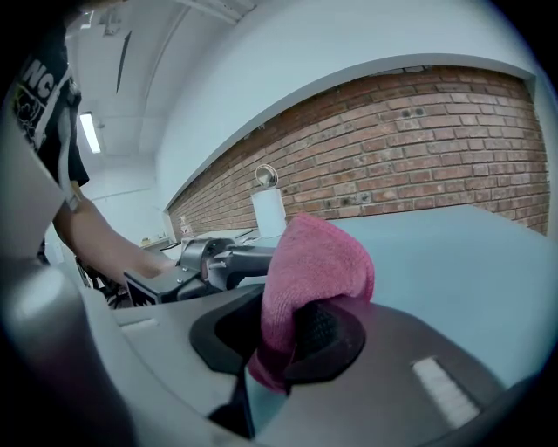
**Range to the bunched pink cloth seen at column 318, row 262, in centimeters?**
8.8

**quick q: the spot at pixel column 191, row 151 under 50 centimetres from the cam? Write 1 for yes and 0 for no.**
0

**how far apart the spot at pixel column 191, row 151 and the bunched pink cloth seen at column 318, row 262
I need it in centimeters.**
160.0

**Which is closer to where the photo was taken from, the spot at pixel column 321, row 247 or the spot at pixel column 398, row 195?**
spot at pixel column 321, row 247

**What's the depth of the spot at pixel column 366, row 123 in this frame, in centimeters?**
45.8

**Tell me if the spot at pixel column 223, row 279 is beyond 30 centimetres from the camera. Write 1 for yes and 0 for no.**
0

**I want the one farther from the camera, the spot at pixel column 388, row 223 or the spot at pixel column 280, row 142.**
spot at pixel column 280, row 142

